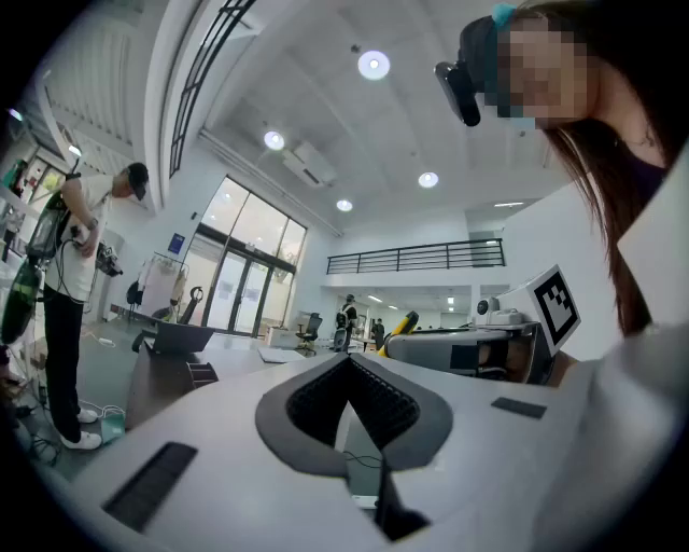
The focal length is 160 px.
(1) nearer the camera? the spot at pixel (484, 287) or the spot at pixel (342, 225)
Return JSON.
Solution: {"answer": "spot at pixel (484, 287)"}
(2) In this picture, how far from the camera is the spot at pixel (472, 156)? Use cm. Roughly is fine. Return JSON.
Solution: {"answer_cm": 300}
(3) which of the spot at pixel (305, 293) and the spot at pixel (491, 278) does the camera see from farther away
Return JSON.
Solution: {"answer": "spot at pixel (305, 293)"}
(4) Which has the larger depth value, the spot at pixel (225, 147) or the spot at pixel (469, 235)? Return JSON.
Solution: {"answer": "spot at pixel (469, 235)"}
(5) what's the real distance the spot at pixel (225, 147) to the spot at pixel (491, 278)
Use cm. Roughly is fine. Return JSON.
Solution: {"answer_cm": 720}
